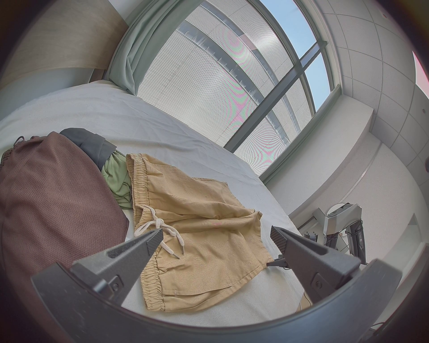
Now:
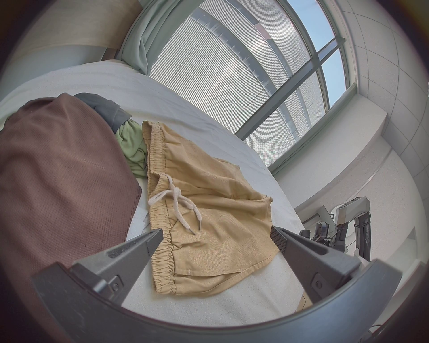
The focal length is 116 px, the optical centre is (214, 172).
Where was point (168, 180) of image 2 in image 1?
[150, 212]
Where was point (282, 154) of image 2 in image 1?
[272, 162]
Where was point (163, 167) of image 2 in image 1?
[147, 199]
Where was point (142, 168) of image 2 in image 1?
[128, 200]
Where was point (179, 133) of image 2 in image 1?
[165, 157]
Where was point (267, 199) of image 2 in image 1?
[255, 214]
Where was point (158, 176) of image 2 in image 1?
[142, 209]
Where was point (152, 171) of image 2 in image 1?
[137, 204]
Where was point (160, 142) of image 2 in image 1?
[142, 175]
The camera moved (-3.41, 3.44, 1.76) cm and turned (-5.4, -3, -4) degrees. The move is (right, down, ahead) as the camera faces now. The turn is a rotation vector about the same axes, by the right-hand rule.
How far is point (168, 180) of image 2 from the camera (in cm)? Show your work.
Match in image 1: (150, 212)
Lens distortion: too large to triangulate
Estimated depth ≈ 18.6 cm
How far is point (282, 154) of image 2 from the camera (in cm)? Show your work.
Match in image 1: (272, 162)
Lens distortion: too large to triangulate
Estimated depth ≈ 190.6 cm
